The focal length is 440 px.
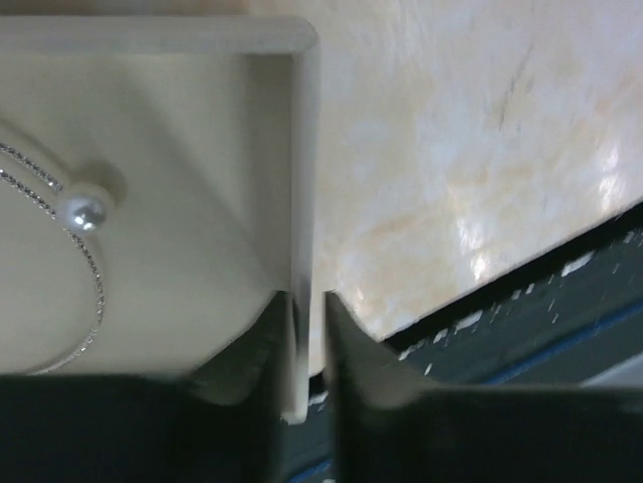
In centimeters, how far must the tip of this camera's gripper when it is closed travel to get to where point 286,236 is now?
2.5

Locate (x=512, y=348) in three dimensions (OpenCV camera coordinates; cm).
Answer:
(11.4, 6.4, 26.3)

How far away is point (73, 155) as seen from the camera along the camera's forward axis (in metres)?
0.135

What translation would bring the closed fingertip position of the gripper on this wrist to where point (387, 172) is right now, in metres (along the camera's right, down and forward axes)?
(0.032, -0.047, 0.026)

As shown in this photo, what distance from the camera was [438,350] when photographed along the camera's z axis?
9.71 inches

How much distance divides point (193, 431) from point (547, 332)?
27.6 centimetres

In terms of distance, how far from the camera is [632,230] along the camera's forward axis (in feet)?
0.775

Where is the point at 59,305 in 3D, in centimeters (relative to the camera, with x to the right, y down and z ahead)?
(-10.3, 2.5, 16.5)

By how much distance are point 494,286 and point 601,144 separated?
0.273 ft

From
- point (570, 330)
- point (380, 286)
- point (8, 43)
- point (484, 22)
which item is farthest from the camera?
point (570, 330)

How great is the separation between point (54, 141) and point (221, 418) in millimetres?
129

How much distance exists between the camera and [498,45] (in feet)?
0.516

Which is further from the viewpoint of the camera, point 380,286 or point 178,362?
point 380,286

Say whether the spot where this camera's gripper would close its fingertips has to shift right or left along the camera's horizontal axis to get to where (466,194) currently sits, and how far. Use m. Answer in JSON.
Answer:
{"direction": "right", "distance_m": 0.069}

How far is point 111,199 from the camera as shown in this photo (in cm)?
14.4

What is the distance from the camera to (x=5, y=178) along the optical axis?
13.5 centimetres

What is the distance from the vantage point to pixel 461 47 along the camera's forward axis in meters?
0.154

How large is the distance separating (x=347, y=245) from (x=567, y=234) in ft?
0.387

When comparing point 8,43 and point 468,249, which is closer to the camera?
point 8,43

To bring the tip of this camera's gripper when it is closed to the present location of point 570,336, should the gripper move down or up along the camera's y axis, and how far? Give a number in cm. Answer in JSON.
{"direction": "down", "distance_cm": 3.9}

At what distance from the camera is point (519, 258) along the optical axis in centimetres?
22.5

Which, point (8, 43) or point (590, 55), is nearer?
point (8, 43)

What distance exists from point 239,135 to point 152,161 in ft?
0.099

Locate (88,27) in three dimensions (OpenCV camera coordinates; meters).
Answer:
(-0.066, -0.061, 0.120)

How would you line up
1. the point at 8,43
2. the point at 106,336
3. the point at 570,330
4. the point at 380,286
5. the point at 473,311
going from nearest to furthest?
1. the point at 8,43
2. the point at 106,336
3. the point at 380,286
4. the point at 473,311
5. the point at 570,330

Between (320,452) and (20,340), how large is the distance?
0.605 ft

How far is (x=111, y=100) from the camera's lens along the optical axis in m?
0.128
